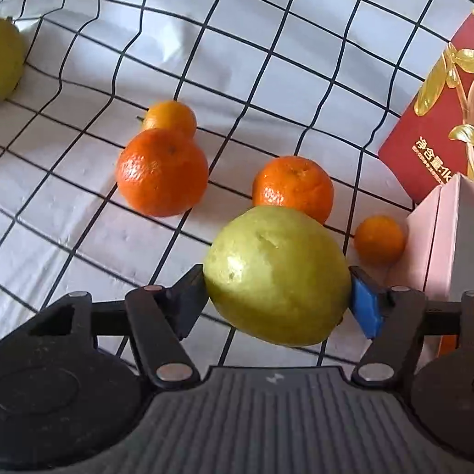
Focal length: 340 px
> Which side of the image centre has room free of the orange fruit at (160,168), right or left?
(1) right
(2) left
1
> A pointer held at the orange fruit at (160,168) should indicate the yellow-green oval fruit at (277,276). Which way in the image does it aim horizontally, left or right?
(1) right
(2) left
1
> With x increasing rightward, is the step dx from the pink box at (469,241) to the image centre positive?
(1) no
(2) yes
1
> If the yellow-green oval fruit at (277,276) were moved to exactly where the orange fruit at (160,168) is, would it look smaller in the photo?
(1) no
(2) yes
2
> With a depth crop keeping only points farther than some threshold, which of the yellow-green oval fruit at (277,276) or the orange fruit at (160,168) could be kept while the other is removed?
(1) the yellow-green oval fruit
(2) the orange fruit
2
